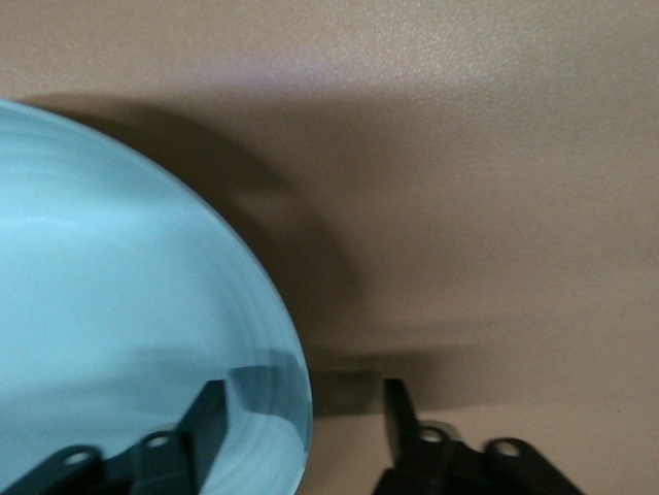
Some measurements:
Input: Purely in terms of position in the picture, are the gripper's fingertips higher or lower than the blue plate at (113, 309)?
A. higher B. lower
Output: B
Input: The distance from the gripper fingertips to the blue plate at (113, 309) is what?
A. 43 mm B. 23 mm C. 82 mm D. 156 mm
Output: C
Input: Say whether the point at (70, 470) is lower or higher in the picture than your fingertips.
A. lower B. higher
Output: A
